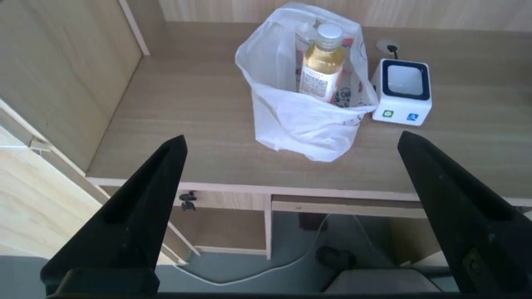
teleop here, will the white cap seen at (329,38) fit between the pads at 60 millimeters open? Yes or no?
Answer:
Yes
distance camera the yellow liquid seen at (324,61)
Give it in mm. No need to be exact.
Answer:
410 millimeters
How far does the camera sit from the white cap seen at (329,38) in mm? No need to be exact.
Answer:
386 millimeters
